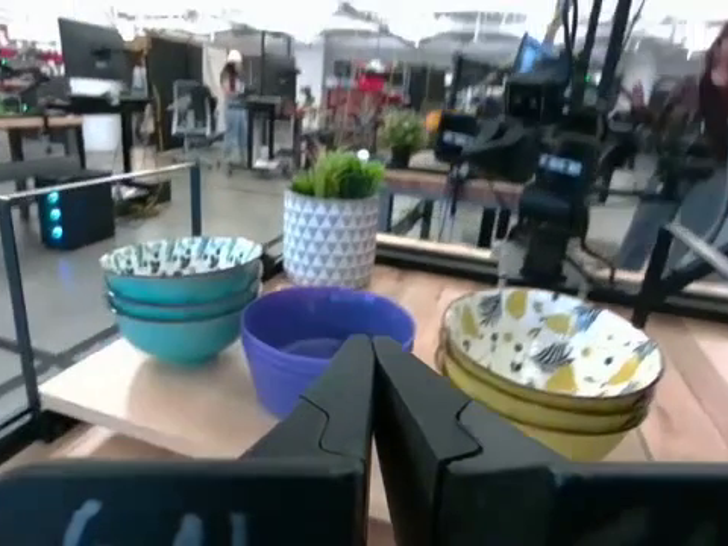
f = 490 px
the purple bowl at 325,342 camera depth - 0.40 meters
the spot at 342,173 depth (from camera) - 0.65 meters
Euclidean the spot at 200,88–the purple bowl at 325,342 - 4.53 meters
the spot at 621,452 z distance from camera - 0.38 meters
